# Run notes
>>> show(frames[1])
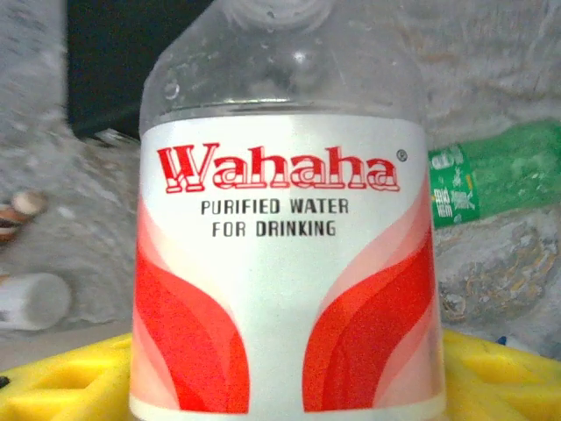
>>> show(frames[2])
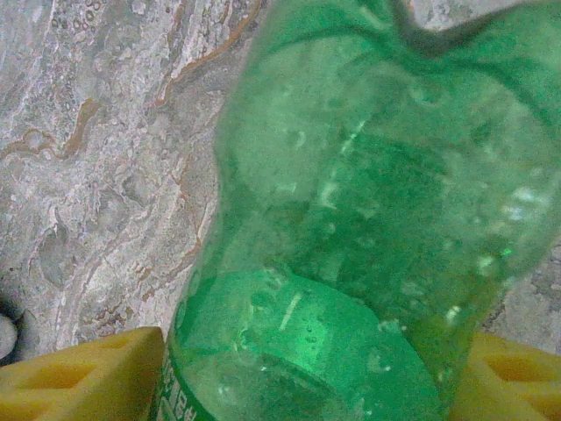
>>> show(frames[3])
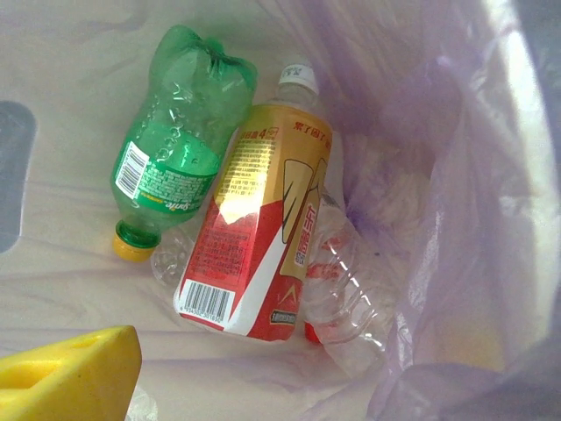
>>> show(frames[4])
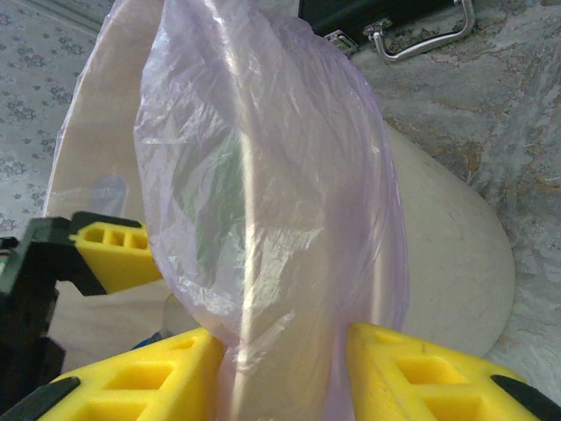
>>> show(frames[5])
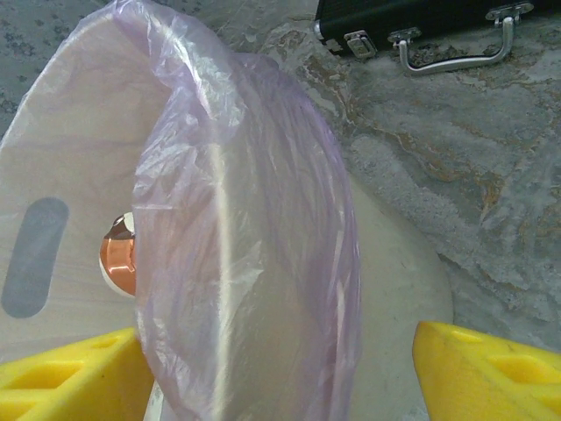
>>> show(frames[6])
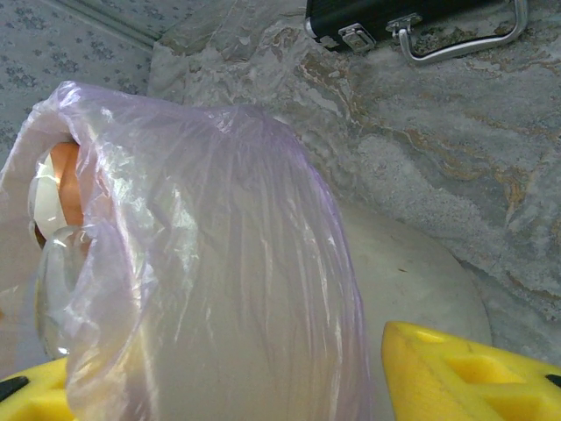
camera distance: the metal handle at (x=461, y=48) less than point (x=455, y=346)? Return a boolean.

false

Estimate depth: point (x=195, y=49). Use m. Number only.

0.651

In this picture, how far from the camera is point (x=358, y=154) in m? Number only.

0.382

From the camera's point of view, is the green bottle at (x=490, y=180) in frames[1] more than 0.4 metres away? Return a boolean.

false

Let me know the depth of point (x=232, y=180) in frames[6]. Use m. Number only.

0.086

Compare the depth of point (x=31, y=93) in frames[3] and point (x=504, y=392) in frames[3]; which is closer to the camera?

point (x=504, y=392) in frames[3]

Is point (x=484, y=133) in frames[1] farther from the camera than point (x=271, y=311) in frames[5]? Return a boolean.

true

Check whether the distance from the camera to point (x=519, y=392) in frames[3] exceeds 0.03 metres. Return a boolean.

true

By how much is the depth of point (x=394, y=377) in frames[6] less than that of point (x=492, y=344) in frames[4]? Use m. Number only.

0.199

